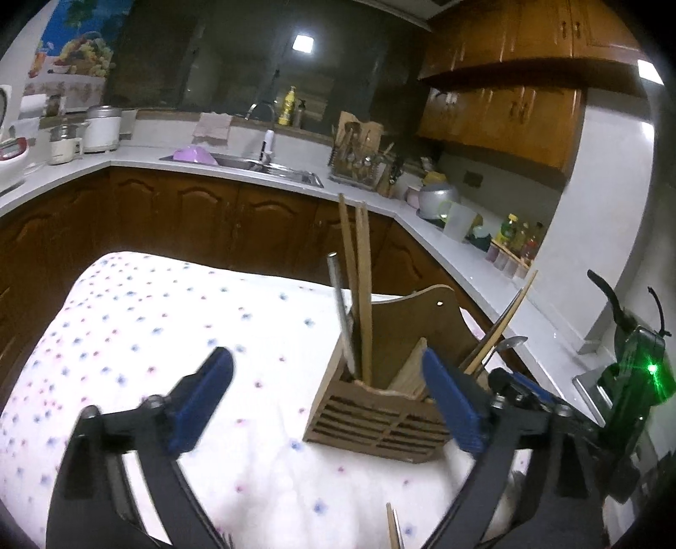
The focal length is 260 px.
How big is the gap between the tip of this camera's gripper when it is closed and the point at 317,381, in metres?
0.202

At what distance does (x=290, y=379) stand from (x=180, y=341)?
5.86 inches

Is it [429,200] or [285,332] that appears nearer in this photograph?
[285,332]

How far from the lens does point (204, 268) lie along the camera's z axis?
1.412 feet

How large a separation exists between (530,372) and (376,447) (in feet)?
1.362

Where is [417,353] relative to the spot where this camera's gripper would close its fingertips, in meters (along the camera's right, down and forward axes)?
(0.084, 0.034, 0.090)

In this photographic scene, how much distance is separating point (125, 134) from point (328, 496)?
6.661 ft

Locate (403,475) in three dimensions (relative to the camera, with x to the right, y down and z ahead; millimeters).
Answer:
(85, 216, 215)

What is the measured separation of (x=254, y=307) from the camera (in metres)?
0.388

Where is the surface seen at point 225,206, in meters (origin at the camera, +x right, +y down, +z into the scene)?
(-0.438, -0.313, 1.060)

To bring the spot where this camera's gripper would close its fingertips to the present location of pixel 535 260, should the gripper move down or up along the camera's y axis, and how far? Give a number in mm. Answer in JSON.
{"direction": "up", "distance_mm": 96}

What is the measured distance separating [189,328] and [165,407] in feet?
0.941

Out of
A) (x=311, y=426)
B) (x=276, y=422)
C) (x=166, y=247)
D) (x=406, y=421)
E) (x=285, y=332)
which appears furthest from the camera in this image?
(x=166, y=247)

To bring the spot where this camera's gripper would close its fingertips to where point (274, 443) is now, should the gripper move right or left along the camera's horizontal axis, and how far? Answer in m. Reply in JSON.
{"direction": "left", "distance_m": 0.051}

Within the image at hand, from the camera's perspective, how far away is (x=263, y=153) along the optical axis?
4.351ft

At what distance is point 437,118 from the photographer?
51.55 inches

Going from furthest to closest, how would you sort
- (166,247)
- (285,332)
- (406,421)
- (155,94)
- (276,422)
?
(155,94) > (166,247) > (285,332) > (276,422) > (406,421)

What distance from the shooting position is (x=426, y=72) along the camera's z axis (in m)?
1.231

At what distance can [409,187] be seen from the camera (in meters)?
1.548

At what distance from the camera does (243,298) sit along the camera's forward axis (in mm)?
398

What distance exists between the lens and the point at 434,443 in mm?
208

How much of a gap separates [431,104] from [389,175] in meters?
0.666

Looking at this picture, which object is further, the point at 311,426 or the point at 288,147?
the point at 288,147

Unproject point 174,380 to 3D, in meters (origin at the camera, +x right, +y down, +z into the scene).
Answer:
(-0.169, 0.115, 0.240)

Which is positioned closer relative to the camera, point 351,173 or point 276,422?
point 276,422

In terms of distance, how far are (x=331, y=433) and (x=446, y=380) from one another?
0.589ft

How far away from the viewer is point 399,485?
0.204 metres
